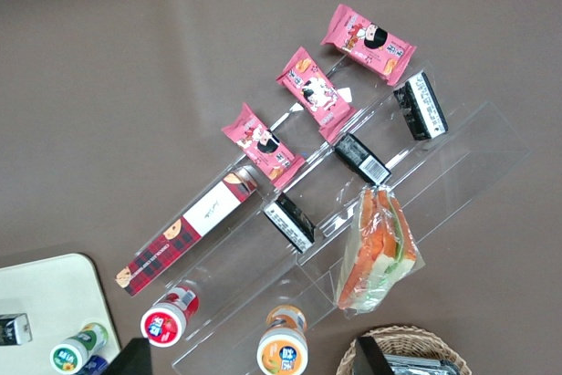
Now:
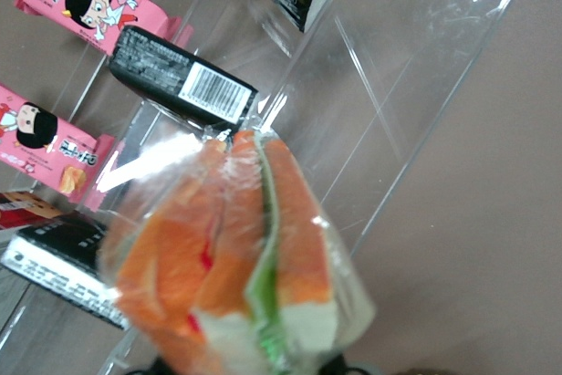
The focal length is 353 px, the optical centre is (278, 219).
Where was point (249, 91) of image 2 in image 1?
[388, 173]
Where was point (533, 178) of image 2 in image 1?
[516, 239]
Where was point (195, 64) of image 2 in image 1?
[370, 155]
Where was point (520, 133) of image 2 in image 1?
[517, 212]
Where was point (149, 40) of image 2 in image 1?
[355, 141]
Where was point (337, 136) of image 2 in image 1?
[412, 183]
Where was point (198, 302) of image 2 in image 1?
[378, 252]
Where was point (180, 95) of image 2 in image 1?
[359, 166]
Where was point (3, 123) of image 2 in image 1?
[253, 137]
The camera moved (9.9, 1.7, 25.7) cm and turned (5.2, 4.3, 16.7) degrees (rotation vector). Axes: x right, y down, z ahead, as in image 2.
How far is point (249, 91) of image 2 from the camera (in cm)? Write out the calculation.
Same point in image 1: (388, 173)
Lens distortion: small
Corrected for the turn = (388, 173) rotated by (-5.2, -4.3, -16.7) degrees = (346, 180)
Disparity in x = 346 - 249 = 97 px
Pixels from centre = 346 - 278 = 68 px
Depth = (focal length × move right - pixels from centre × move ahead) / disparity = (353 × 9.9 - 68 × 25.7) / 97 = (3494.7 - 1747.6) / 97 = 1747.1 / 97 = 18.0 cm
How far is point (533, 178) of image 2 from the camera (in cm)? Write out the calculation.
Same point in image 1: (516, 239)
Lens distortion: small
Corrected for the turn = (516, 239) rotated by (-5.2, -4.3, -16.7) degrees = (480, 207)
Disparity in x = 480 - 533 = -53 px
Pixels from centre = 480 - 278 = 202 px
Depth = (focal length × move right - pixels from centre × move ahead) / disparity = (353 × 9.9 - 202 × 25.7) / (-53) = (3494.7 - 5191.4) / (-53) = -1696.7 / (-53) = 32.0 cm
